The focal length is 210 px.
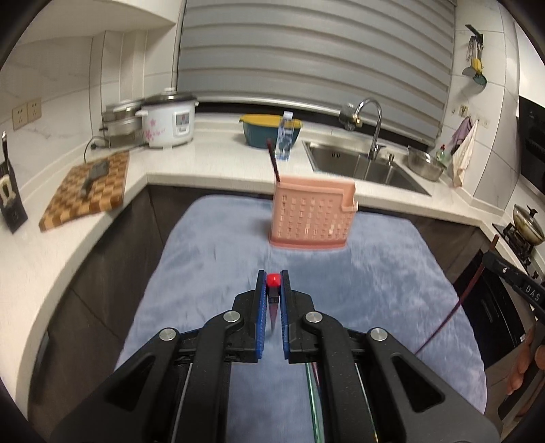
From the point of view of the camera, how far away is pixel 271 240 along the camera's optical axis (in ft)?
1.52

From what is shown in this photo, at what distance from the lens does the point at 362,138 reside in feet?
3.57

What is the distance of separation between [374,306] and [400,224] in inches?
14.38

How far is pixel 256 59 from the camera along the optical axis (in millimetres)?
849

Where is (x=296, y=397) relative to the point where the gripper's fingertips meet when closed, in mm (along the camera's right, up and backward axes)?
(32, -207, -80)

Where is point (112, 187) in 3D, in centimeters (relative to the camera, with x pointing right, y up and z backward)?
(-43.5, 9.0, -44.1)

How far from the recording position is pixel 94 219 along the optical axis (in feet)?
1.22

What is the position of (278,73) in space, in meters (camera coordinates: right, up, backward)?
(0.027, 0.770, -0.900)

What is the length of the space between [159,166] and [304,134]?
0.75 m

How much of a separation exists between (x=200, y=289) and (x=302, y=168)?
53.8cm

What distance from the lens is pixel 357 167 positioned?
1.07m

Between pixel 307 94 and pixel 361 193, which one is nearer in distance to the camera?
pixel 361 193

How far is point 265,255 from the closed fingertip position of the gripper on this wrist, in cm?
30.8

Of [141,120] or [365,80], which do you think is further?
[365,80]

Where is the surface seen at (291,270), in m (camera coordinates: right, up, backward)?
(0.037, -0.099, -0.410)

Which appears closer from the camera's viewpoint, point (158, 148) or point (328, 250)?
point (328, 250)

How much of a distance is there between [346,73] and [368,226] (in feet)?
2.88

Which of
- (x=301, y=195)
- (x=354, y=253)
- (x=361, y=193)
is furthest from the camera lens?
(x=361, y=193)

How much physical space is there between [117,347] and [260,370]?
20.70 inches

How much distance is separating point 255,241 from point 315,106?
897 millimetres

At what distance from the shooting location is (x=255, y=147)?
0.84m

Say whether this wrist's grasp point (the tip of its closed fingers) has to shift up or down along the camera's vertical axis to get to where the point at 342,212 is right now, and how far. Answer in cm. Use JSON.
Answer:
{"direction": "up", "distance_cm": 5.3}

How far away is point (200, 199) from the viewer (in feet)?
1.97

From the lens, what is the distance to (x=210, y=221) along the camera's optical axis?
20.08 inches

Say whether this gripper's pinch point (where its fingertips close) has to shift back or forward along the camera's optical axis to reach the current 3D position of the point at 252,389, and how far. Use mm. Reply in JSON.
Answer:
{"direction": "forward", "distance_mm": 86}

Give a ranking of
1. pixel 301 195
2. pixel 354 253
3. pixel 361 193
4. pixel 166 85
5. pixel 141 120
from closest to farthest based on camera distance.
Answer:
pixel 301 195
pixel 354 253
pixel 361 193
pixel 141 120
pixel 166 85

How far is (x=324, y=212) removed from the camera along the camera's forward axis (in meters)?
0.42
